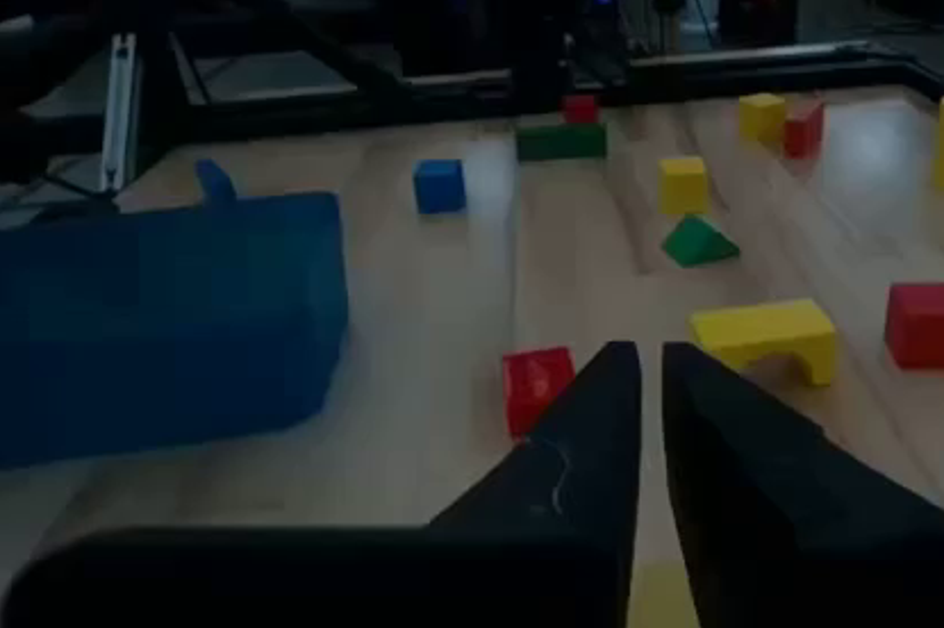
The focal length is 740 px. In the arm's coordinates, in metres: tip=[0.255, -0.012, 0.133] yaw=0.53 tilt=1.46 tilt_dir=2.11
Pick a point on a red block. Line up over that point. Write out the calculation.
Red block: pixel (926, 324)
Going straight down, the gripper lands: below the image
Error right in the image ≈ 0.136 m
Error up in the image ≈ 0.193 m
Image right, in the arm's axes = (cos(yaw), sin(yaw)) = (cos(0.53), sin(0.53)) = (0.863, 0.506)
Image up, in the arm's axes = (-sin(yaw), cos(yaw)) = (-0.506, 0.863)
Move = error right × image right + error up × image up = 0.136 × (0.863, 0.506) + 0.193 × (-0.506, 0.863) = (0.020, 0.235) m
Goal = tip + move = (0.255, -0.012) + (0.020, 0.235) = (0.275, 0.223) m
Length of the move = √(0.020² + 0.235²) = 0.236 m
Lined up before moving (within 0.02 m)? 0.236 ≥ 0.02, so no
